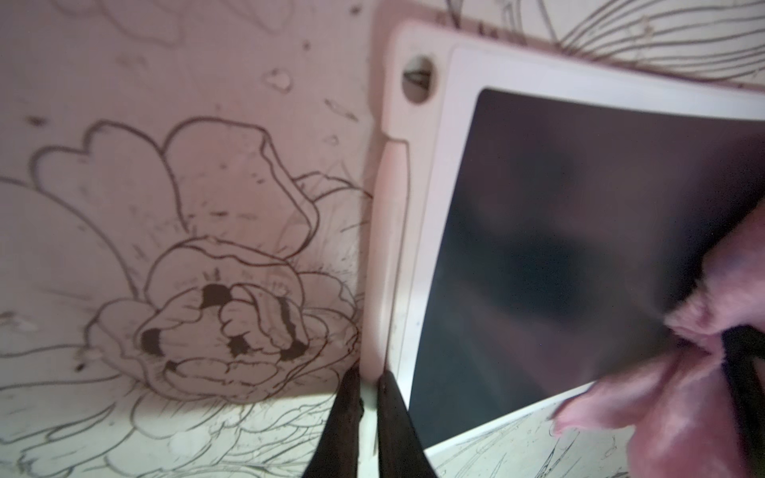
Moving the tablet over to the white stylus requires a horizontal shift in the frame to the left.
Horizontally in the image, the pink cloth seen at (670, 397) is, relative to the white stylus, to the right.
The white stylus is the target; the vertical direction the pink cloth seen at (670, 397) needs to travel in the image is up.
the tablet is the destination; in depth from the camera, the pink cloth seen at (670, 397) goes closer
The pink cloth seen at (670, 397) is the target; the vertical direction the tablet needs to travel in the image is down.
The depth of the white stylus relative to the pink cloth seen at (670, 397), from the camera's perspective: closer.
